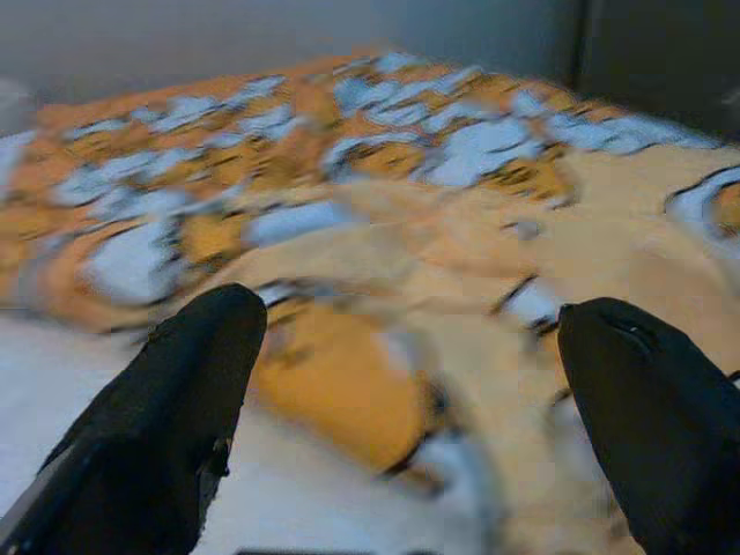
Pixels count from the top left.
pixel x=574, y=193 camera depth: 492 millimeters.
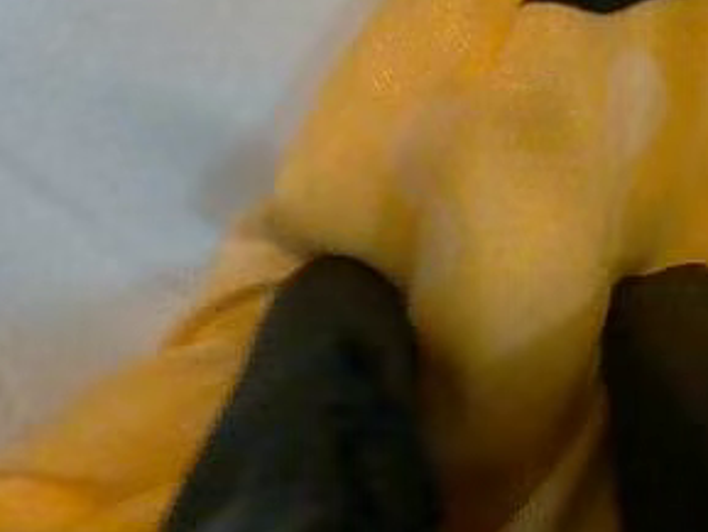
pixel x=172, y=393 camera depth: 96 millimeters.
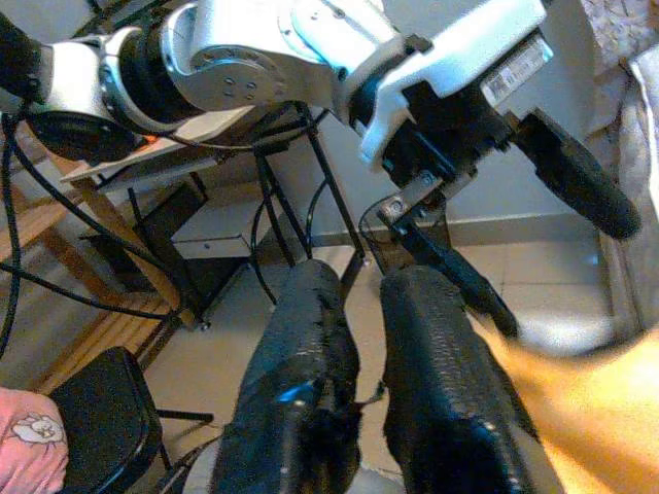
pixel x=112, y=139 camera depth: 288 millimeters.
